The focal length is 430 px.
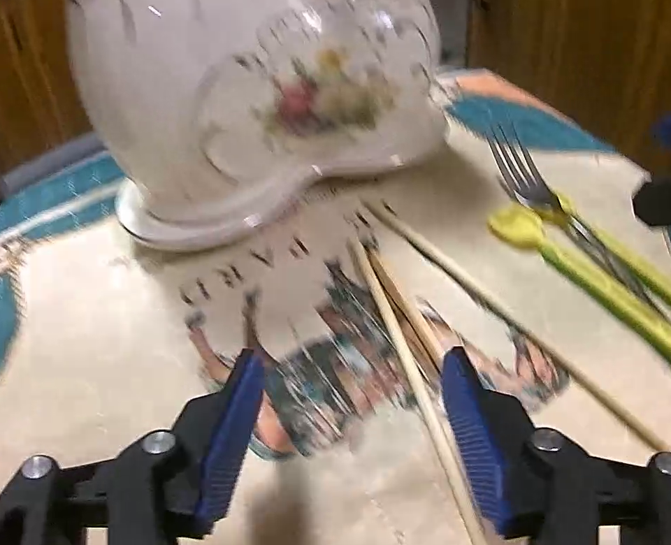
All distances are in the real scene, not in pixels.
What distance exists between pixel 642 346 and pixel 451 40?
0.668 metres

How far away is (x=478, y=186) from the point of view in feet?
0.727

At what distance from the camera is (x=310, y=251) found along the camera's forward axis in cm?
19.7

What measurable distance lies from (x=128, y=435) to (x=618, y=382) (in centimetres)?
18.2

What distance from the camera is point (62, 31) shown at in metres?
1.039

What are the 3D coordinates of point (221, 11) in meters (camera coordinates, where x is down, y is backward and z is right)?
(-0.088, -0.123, -0.039)

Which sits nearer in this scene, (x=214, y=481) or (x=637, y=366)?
(x=214, y=481)

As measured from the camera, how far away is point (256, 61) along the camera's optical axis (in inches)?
5.57

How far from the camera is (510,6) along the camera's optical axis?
50.0 centimetres

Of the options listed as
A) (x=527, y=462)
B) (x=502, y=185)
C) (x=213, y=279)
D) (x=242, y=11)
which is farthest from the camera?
(x=502, y=185)

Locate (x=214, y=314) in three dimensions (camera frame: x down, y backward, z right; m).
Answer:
(0.018, -0.175, -0.051)

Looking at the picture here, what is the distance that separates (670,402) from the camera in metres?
0.122

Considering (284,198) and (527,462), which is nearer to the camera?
(527,462)

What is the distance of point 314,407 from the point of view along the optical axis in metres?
0.143

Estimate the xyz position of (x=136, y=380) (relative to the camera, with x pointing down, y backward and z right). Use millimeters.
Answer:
(43, -153, -78)

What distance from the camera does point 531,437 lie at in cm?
7.5

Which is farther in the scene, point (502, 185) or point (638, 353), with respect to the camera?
point (502, 185)

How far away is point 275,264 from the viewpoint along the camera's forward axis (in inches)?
7.55

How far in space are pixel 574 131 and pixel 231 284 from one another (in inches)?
9.67

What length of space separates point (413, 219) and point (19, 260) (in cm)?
22.4

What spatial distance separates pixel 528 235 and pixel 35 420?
23.3 cm

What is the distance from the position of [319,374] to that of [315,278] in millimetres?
47

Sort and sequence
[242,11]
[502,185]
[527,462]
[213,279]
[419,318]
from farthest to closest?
[502,185], [213,279], [419,318], [242,11], [527,462]
